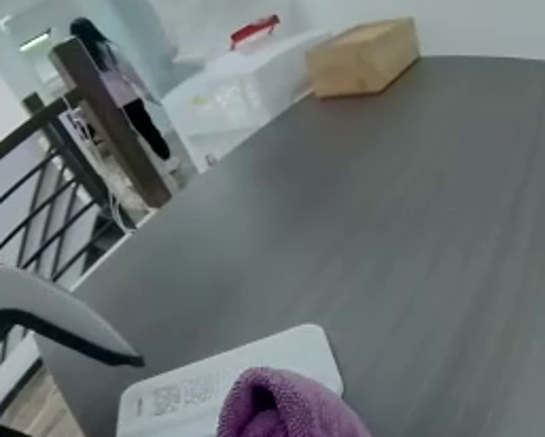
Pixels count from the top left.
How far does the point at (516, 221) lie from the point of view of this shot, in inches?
about 7.9 in

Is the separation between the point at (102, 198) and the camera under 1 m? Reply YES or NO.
NO

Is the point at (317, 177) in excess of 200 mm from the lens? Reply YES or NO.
YES

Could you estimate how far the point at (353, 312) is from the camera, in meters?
about 0.184 m

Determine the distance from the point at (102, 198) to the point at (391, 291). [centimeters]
about 217.8 cm

